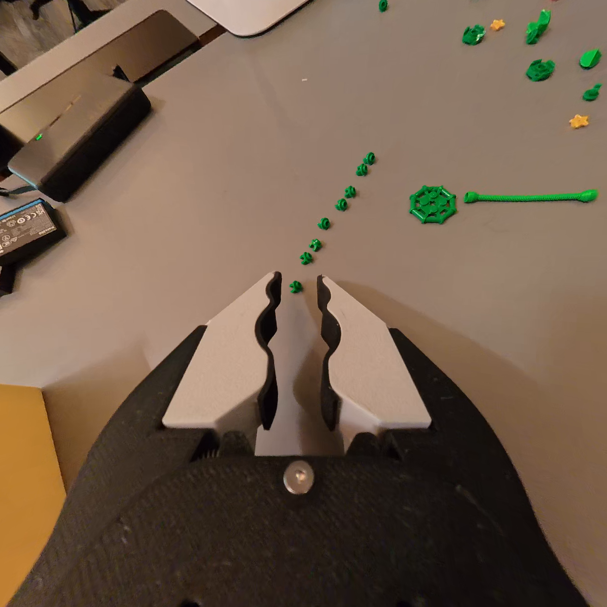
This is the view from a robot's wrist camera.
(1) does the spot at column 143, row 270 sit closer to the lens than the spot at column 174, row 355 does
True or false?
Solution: false
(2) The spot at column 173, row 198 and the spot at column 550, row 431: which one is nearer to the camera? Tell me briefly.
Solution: The spot at column 550, row 431 is nearer.
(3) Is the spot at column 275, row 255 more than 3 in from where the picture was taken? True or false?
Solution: true
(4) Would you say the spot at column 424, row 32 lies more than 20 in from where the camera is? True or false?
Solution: false
